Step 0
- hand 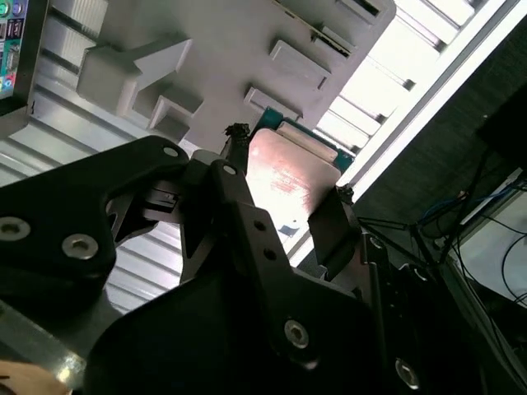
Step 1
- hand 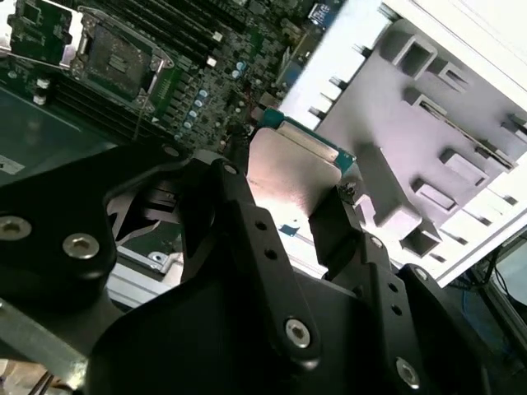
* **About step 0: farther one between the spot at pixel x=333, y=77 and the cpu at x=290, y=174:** spot at pixel x=333, y=77
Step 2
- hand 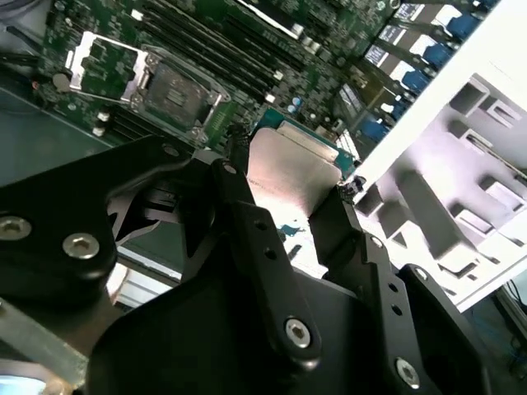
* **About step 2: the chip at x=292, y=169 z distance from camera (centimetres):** 14.8
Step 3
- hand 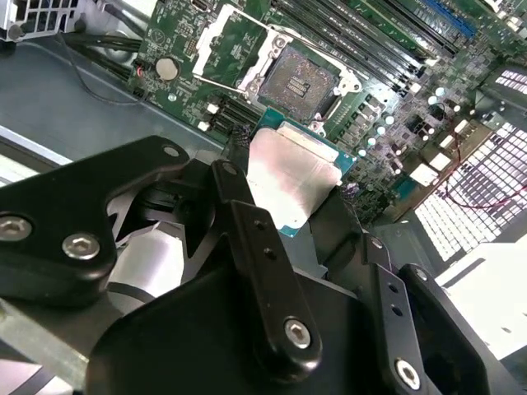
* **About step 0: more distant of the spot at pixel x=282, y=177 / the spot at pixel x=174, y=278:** spot at pixel x=174, y=278
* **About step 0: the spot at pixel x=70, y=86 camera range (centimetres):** 33.2
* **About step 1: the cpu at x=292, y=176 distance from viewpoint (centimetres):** 14.4
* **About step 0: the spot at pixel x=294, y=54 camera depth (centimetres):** 28.5
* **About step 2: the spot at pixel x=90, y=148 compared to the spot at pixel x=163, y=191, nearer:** spot at pixel x=163, y=191
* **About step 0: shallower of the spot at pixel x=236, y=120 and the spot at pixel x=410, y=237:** spot at pixel x=236, y=120
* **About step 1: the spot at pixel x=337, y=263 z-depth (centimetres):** 12.5
